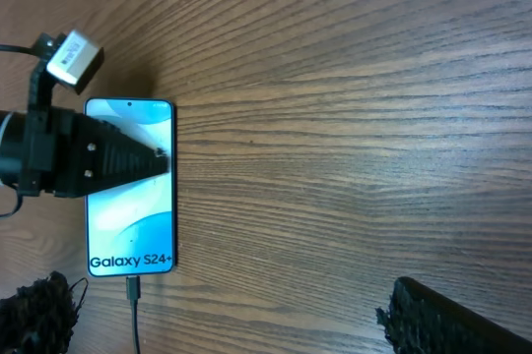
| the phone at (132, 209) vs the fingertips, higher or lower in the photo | Higher |
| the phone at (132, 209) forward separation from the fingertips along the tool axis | 17.6 centimeters |
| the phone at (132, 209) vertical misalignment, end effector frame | Down: 7.7 centimeters |
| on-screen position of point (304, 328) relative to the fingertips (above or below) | Below |
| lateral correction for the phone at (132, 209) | Left: 9.6 centimeters |
